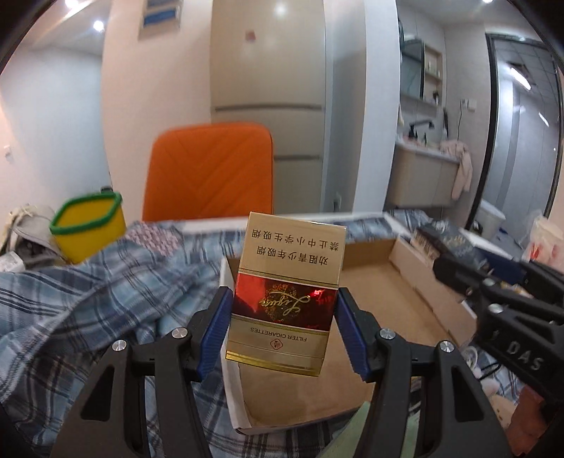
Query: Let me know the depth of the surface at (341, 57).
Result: around 101.1 cm
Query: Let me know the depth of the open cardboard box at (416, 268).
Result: around 24.1 cm
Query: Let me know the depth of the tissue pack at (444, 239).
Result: around 12.5 cm
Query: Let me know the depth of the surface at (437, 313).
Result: around 19.8 cm
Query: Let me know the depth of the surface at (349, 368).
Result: around 16.4 cm
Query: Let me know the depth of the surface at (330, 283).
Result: around 11.0 cm
